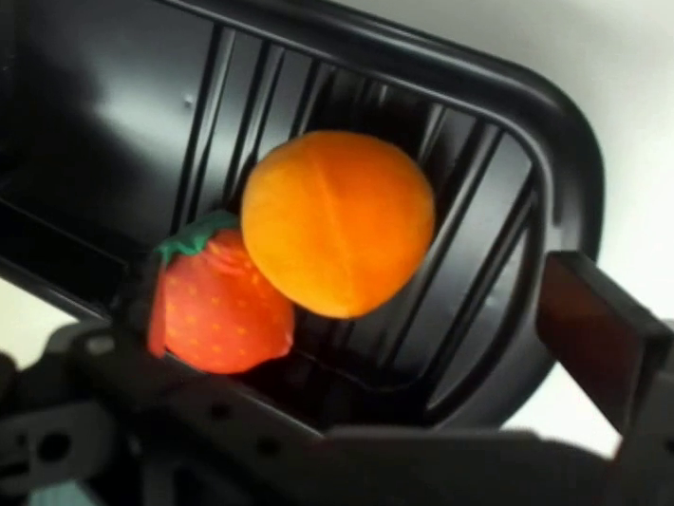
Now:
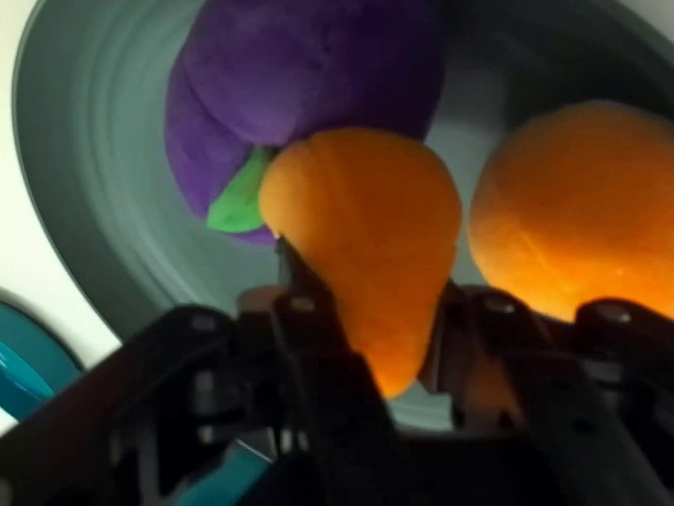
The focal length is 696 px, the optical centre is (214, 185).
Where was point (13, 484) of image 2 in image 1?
on the gripper
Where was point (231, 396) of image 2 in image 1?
on the gripper
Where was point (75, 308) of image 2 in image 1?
out of view
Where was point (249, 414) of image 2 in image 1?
on the gripper
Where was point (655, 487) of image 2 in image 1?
on the gripper
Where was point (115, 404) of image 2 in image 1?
on the gripper
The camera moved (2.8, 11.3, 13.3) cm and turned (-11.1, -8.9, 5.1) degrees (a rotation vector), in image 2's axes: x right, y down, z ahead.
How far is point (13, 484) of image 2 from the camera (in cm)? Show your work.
Match in image 1: it moves with the camera, so can't triangulate
Depth by eye ≈ 8.5 cm
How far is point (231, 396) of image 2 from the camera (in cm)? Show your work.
Match in image 1: it moves with the camera, so can't triangulate
Depth by eye ≈ 12.0 cm
